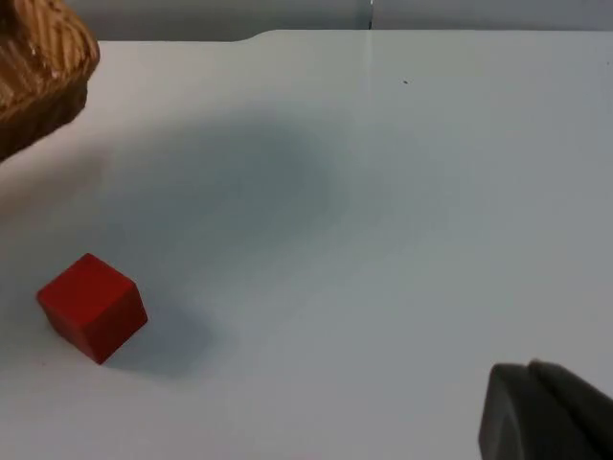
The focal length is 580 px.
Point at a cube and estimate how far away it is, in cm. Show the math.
Location: (91, 305)
Opposite edges: (62, 272), (126, 340)
Size in the image = sqrt((126 - 62)^2 + (340 - 272)^2) = 93 px
True size ≈ 6.8 cm
Depth = focal length * true size / size in the image = 580 * 6.8 / 93 = 42.4 cm
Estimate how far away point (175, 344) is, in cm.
44.2
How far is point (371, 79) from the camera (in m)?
0.683
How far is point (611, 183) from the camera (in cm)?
56.7
